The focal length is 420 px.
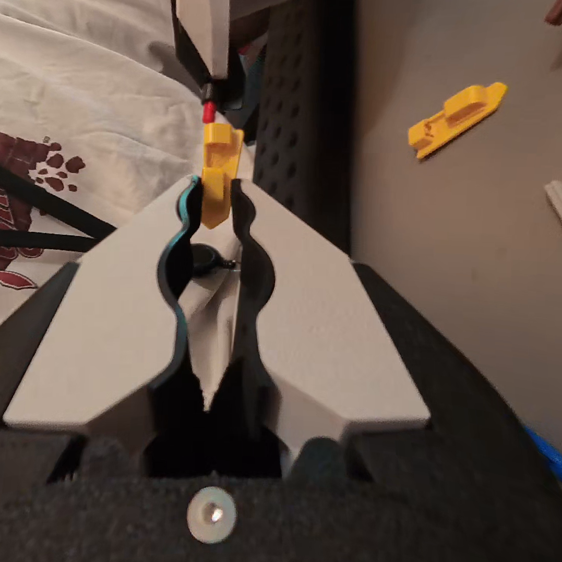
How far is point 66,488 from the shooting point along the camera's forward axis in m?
0.052

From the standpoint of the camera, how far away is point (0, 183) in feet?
0.884

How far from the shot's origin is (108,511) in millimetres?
52

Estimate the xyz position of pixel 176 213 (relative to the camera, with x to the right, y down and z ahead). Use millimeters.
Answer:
(-29, -19, 109)

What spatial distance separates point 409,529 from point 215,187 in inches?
4.43

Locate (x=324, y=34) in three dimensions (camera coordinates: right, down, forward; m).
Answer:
(0.025, -0.154, 0.248)

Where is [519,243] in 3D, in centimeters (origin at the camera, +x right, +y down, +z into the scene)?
(7.0, -1.4, 14.0)

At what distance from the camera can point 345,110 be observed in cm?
23.5

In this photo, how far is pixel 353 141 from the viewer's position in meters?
0.230

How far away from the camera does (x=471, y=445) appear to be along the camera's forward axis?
0.226ft

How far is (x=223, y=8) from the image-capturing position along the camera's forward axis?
132 mm

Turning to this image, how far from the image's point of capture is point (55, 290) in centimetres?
8.3

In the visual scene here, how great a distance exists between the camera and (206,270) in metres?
0.307
